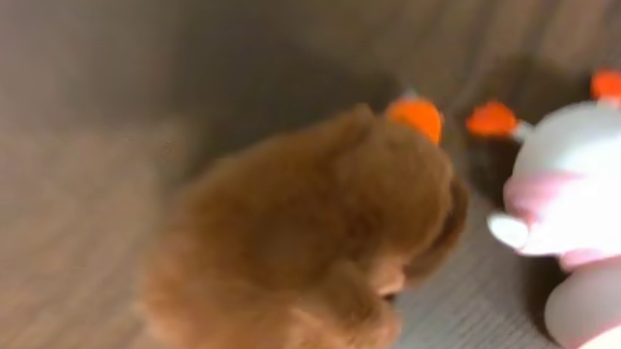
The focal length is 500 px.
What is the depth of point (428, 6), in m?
0.209
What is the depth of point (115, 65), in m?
0.234
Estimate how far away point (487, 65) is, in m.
0.206
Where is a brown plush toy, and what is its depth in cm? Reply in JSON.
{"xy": [302, 267], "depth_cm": 14.7}
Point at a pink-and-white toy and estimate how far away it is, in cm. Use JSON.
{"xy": [620, 259], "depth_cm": 16.7}
